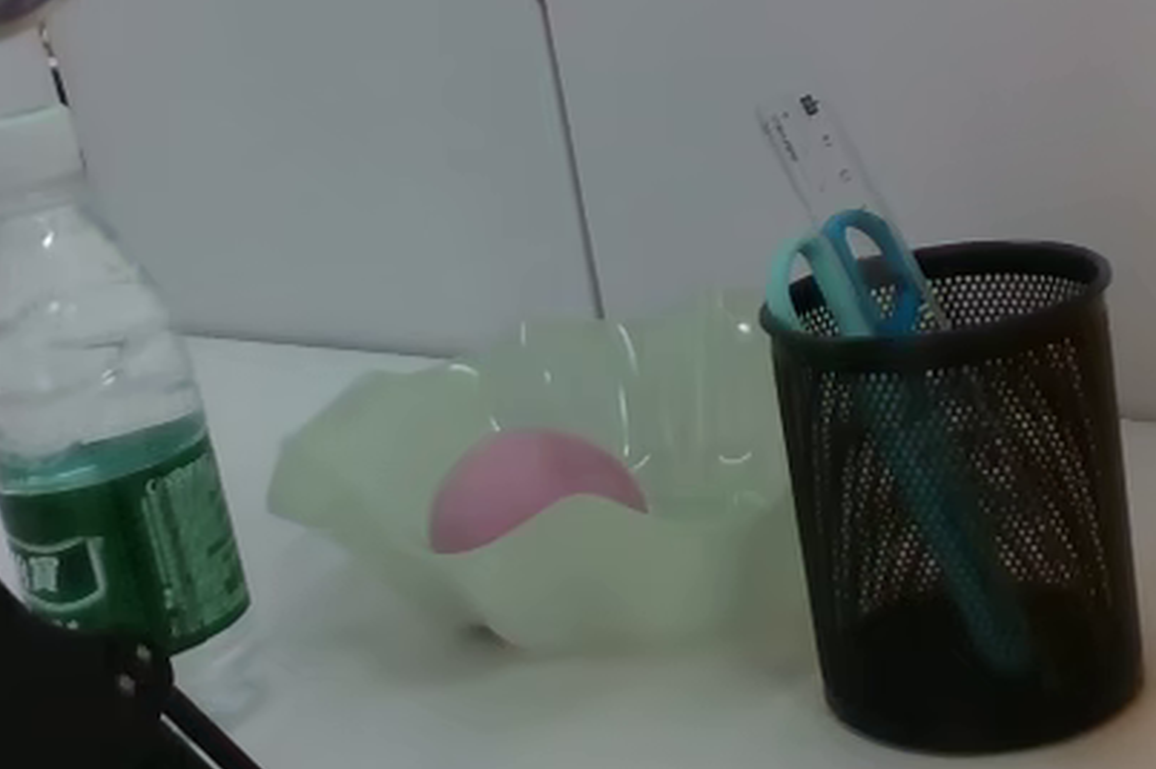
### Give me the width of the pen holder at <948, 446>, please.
3.0 inches.

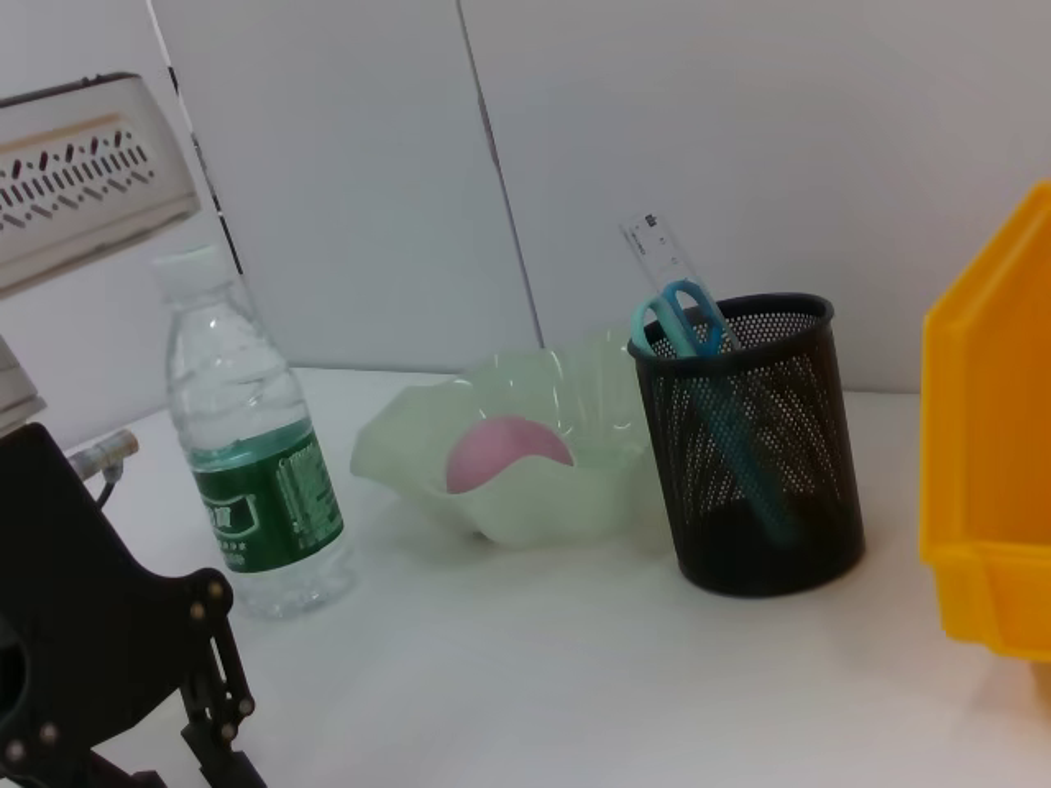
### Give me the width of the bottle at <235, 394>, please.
2.3 inches.

